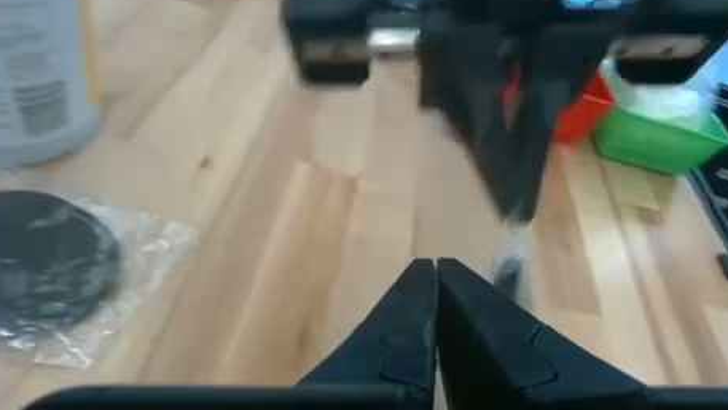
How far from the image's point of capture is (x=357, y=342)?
0.07m

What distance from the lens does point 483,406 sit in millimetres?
72

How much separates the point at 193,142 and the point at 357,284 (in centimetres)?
15.5

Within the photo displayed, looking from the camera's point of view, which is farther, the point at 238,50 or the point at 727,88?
the point at 727,88

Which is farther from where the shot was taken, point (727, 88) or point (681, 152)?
point (727, 88)

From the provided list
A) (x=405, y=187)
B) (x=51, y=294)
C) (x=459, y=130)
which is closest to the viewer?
(x=459, y=130)

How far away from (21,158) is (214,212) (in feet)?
0.36

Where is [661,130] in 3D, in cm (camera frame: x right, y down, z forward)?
(26.8, -6.7, 44.5)

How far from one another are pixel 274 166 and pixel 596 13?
0.760ft

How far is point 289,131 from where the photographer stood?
396 mm

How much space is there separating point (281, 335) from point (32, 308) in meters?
0.12

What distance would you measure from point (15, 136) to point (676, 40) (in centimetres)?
33.8

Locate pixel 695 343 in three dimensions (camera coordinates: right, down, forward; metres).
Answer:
(0.223, 0.094, 0.335)

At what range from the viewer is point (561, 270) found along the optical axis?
35.6 cm

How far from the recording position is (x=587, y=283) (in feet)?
1.16

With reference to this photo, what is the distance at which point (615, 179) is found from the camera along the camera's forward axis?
45.9 centimetres

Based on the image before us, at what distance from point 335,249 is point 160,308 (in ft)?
0.34

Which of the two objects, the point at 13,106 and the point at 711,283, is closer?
the point at 13,106

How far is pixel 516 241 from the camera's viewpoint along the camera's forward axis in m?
0.36

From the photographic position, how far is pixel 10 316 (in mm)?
244

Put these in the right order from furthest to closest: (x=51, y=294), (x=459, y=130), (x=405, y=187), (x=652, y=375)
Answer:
1. (x=405, y=187)
2. (x=652, y=375)
3. (x=51, y=294)
4. (x=459, y=130)

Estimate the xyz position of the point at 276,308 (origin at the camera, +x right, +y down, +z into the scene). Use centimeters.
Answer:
(-4.7, 5.6, 28.3)

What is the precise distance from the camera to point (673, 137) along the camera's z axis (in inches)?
17.69
